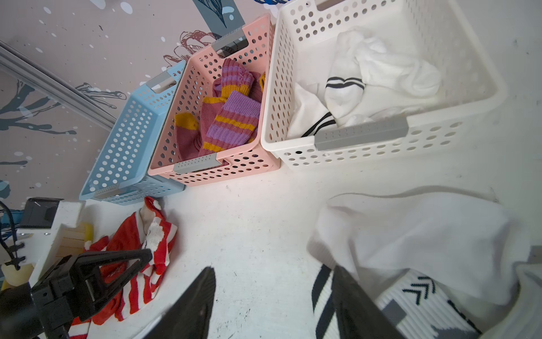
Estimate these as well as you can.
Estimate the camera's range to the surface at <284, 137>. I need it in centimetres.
28.0

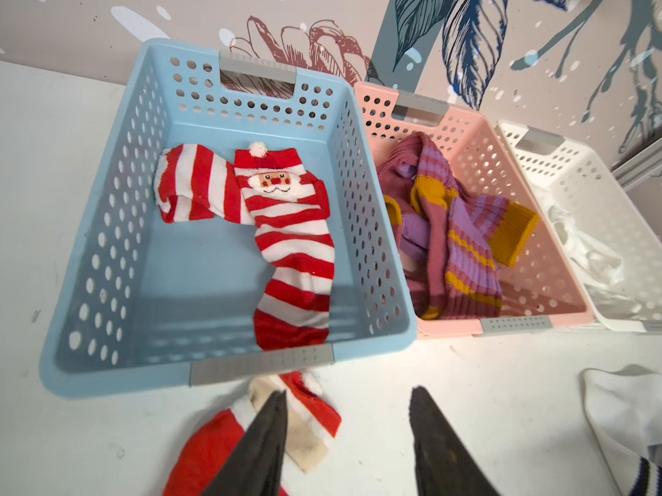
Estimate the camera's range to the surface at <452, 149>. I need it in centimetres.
43.6

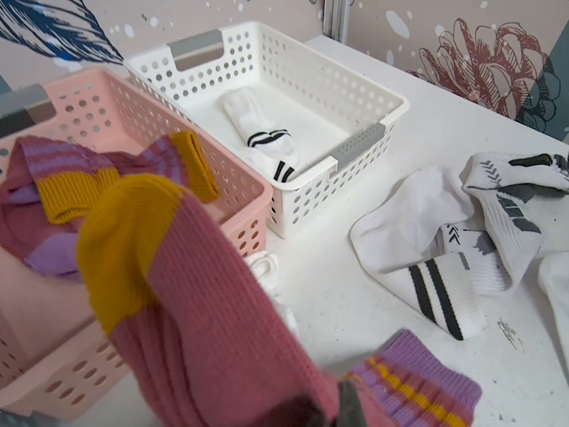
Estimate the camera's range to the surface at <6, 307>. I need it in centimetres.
31.1

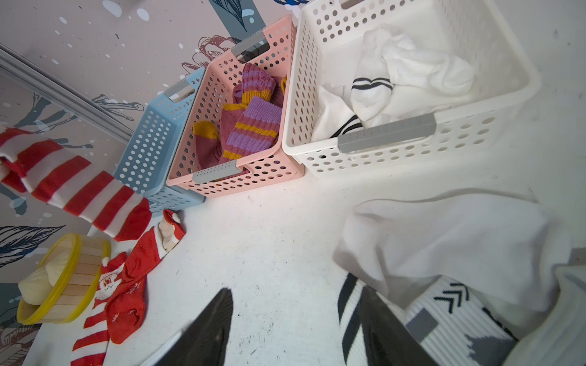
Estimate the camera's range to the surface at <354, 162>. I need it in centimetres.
24.2

